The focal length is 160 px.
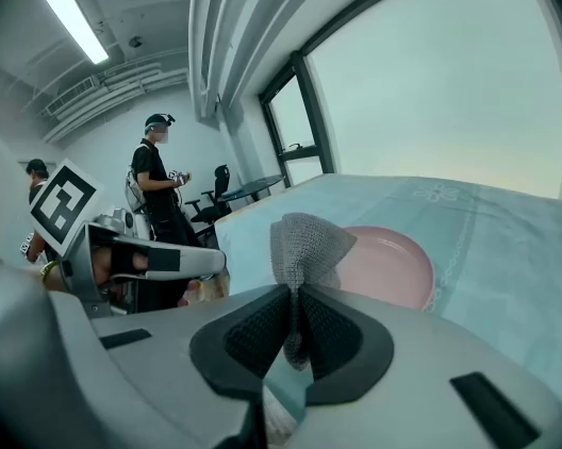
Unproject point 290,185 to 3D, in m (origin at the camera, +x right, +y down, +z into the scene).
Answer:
(0.129, -0.567, 2.303)

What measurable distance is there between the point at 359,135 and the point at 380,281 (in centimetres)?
111.7

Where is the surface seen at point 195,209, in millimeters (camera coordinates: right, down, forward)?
(-1465, -240, 2603)

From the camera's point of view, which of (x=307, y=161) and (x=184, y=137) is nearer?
(x=307, y=161)

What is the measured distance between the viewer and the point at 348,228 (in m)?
0.357

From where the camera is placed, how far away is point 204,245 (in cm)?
243.2

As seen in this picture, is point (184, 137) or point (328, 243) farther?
point (184, 137)

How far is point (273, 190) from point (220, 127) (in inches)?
58.35

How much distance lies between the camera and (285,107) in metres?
1.545

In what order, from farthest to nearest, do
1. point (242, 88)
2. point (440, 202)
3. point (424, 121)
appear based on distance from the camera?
point (242, 88)
point (424, 121)
point (440, 202)

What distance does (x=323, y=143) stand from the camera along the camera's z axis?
125.6cm

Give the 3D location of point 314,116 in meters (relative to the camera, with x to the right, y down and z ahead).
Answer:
(0.272, -0.906, 1.157)

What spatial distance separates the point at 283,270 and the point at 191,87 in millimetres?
2342

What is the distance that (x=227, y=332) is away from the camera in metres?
0.058

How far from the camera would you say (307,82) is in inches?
40.61

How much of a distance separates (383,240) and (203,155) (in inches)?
117.82

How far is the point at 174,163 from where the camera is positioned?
2349mm

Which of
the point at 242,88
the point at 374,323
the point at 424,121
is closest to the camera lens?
the point at 374,323

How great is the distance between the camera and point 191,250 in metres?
0.141

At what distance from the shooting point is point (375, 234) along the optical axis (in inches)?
12.44

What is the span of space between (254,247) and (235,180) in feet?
8.468

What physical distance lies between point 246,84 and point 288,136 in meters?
0.781

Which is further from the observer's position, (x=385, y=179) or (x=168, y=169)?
(x=168, y=169)
